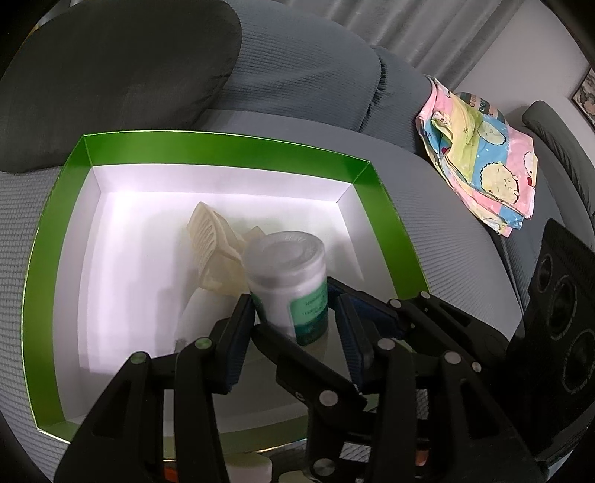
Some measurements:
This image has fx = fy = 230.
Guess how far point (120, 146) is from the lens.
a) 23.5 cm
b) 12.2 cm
b
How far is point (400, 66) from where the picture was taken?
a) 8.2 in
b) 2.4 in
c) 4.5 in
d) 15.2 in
d
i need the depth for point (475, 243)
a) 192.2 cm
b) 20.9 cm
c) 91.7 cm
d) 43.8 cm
d
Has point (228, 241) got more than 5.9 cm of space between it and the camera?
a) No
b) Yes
b
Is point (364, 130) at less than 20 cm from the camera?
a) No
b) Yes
a
